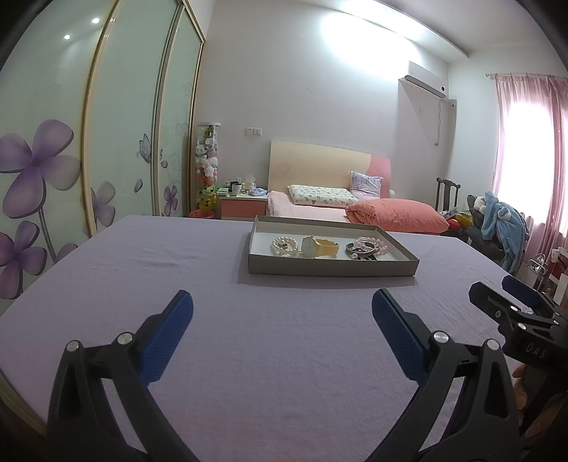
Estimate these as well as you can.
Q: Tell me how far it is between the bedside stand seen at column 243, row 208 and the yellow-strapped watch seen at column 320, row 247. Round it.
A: 1.8m
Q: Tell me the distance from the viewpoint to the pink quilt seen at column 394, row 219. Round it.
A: 1.3m
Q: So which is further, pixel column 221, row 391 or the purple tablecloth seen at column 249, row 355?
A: the purple tablecloth seen at column 249, row 355
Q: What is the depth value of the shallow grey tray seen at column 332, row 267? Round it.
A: 0.4m
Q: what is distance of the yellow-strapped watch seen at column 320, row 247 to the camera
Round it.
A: 0.4m
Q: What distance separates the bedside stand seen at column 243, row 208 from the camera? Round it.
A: 2.1m
